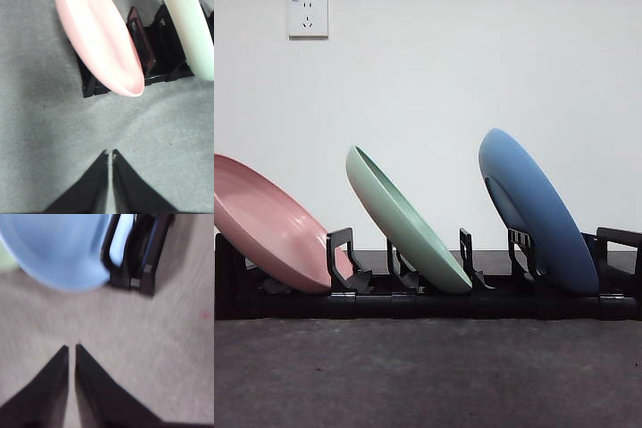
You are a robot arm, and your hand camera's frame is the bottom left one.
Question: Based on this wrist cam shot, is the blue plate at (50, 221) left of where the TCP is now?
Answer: yes

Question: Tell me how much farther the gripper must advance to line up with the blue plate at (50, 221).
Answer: 19.2 centimetres

